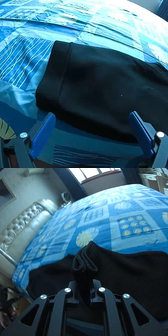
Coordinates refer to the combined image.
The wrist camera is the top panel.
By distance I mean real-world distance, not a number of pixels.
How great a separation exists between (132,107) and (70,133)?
0.123m

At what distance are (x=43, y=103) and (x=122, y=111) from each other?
5.31 inches

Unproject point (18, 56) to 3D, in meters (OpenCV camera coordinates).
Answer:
(-0.166, -0.068, 0.229)

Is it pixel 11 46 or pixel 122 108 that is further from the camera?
pixel 11 46

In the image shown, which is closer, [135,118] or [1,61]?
[135,118]

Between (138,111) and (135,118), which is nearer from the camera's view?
(135,118)

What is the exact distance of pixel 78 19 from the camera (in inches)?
15.09

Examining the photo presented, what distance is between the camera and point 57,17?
0.368 meters

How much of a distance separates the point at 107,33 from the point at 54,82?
28.0 centimetres

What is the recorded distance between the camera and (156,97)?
20.6 cm

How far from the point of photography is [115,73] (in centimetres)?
20.8

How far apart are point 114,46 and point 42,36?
0.224m

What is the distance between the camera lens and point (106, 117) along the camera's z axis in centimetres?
16.4

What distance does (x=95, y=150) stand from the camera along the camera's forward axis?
0.182 metres

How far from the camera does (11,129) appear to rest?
194 mm

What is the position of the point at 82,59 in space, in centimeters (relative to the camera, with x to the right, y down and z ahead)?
(-0.3, -4.8, 20.8)

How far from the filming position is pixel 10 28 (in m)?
0.291
